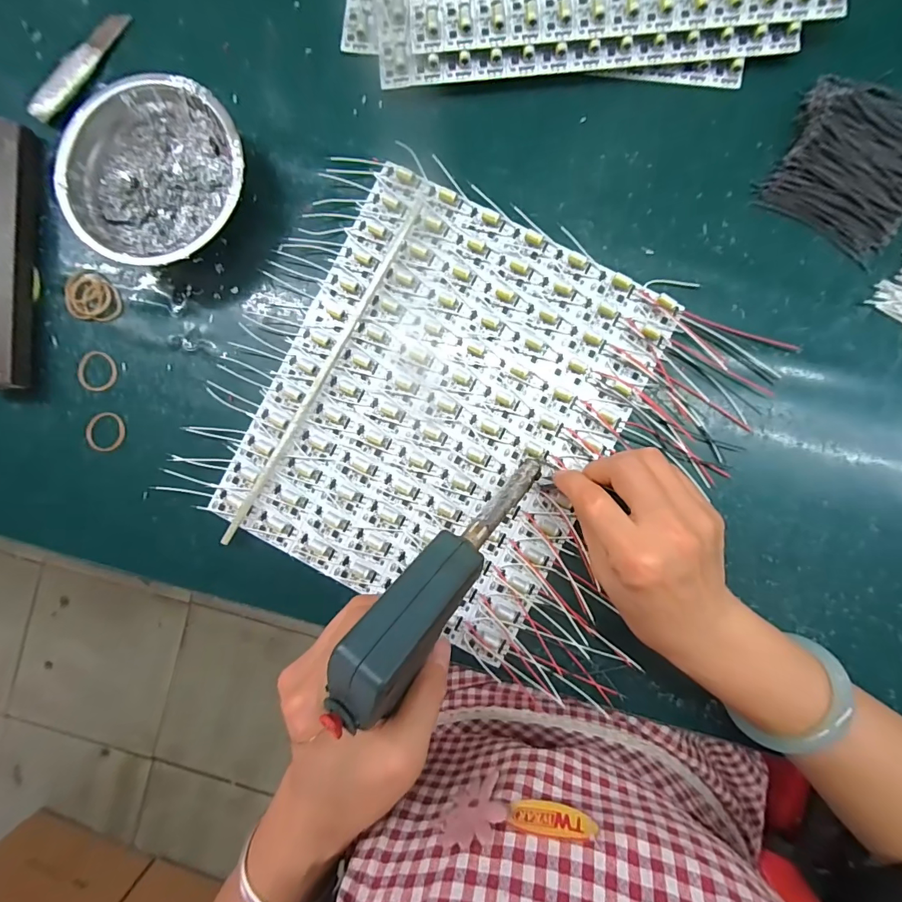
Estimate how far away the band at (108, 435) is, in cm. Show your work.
Edges: (84, 433), (126, 433)
Physical span across the view ≈ 3.2 cm
Apparent span = 126 - 84 = 42 px
Focal length ≈ 420 px
Depth = focal length * physical span / apparent span = 420 * 3.2 / 42 = 32.0 cm
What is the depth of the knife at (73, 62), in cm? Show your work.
Edges: (120, 14), (35, 119)
Physical span across the view ≈ 10.2 cm
Apparent span = sqrt((120 - 35)^2 + (119 - 14)^2) = 135 px
Depth = focal length * physical span / apparent span = 420 * 10.2 / 135 = 31.7 cm
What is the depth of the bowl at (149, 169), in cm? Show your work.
Edges: (149, 73), (149, 266)
Physical span across the view ≈ 13.7 cm
Apparent span = 266 - 73 = 193 px
Depth = focal length * physical span / apparent span = 420 * 13.7 / 193 = 29.8 cm
